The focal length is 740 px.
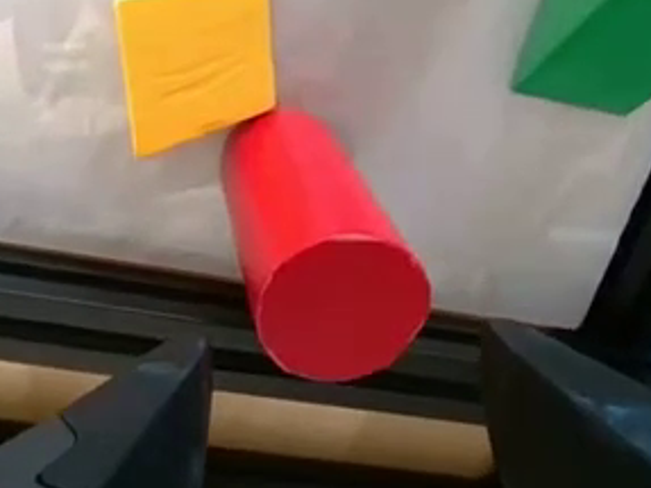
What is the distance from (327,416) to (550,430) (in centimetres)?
12.5

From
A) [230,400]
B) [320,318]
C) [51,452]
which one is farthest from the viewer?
[230,400]

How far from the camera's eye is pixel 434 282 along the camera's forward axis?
19.8cm

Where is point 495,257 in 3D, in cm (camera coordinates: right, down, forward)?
(4.4, 0.3, 19.7)

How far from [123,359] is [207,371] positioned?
0.083 m

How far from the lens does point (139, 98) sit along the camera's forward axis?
0.134 m

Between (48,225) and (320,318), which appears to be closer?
(320,318)

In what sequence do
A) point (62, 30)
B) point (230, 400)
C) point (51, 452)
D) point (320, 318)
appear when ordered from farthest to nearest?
point (230, 400)
point (62, 30)
point (320, 318)
point (51, 452)

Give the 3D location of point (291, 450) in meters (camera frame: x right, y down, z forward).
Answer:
(-0.010, 0.059, 0.210)

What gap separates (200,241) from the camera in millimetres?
182

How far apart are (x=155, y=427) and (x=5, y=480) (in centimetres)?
1.7

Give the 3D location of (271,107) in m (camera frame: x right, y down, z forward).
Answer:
(-0.012, -0.030, 0.159)

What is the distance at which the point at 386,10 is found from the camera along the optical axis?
0.163 metres

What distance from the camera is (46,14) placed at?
0.152 m

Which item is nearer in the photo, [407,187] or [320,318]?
[320,318]

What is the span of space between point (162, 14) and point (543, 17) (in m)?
0.083

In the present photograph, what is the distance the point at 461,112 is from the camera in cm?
17.6

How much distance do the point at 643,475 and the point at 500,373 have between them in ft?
0.102

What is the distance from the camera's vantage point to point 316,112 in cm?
17.1

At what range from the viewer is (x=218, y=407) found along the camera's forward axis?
199 millimetres

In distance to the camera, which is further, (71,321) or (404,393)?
(404,393)

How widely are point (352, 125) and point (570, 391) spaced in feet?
0.340

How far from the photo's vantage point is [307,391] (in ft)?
0.597
